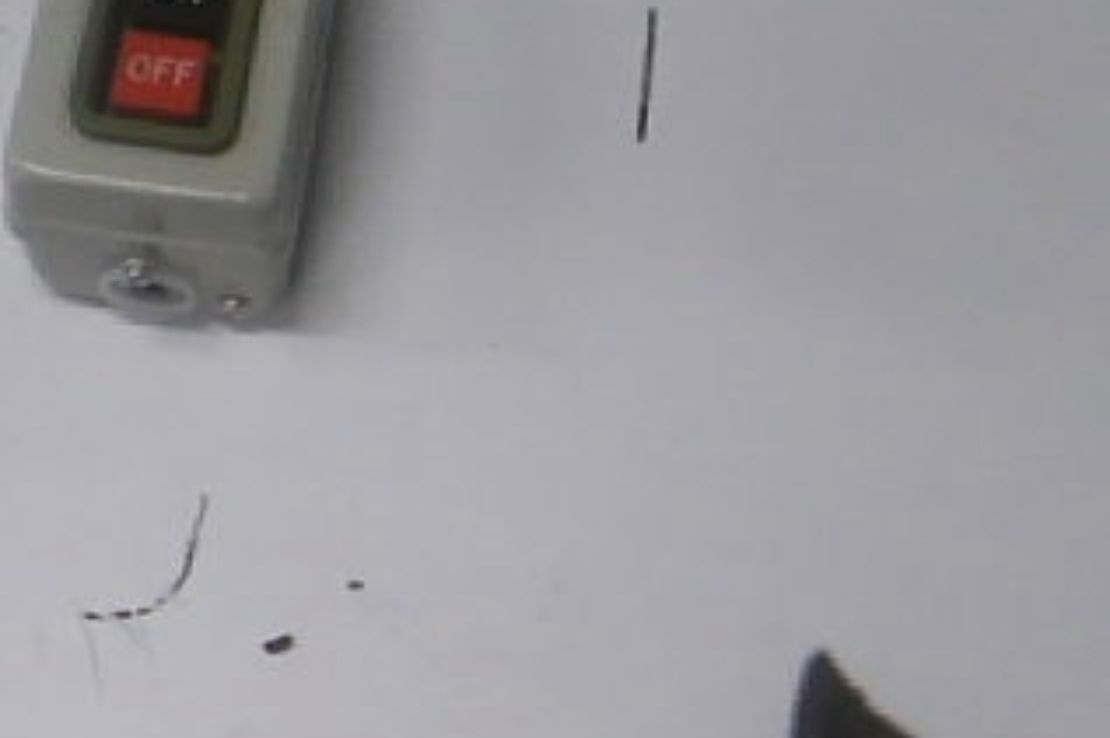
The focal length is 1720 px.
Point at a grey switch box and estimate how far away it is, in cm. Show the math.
Location: (176, 61)
Edges: (28, 46), (320, 87)
Span in pixels = sqrt((320 - 28)^2 + (87 - 46)^2) = 295 px
Actual span ≈ 5.9 cm
Distance from the camera = focal length * actual span / span in pixels = 1720 * 5.9 / 295 = 34.4 cm
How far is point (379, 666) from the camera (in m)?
0.346
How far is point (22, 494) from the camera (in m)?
0.360
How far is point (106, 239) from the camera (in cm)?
34.9
